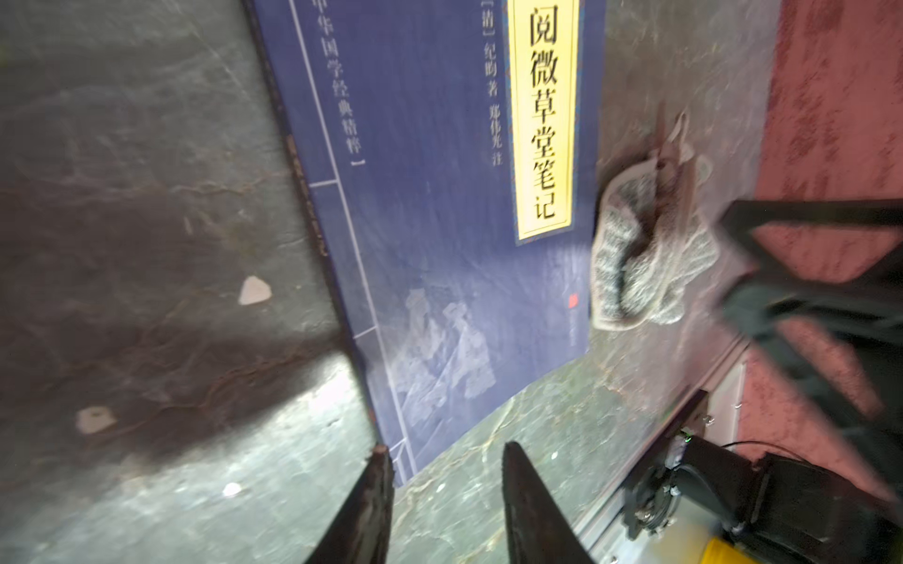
[request] Right or left: which way to slide the gripper toward the grey cloth at (x=653, y=245)?
[reply] Right
[request] I need the distance from the fingertips to the yellow title label at (x=543, y=22). In metres, please.
[reply] 0.156 m
[request] How far forward is the grey cloth at (x=653, y=245), measured from the fingertips along where the gripper points, in metres?
[reply] 0.140 m
[request] in the cam frame, jaws up or down toward the grey cloth at (x=653, y=245)
[reply] Up
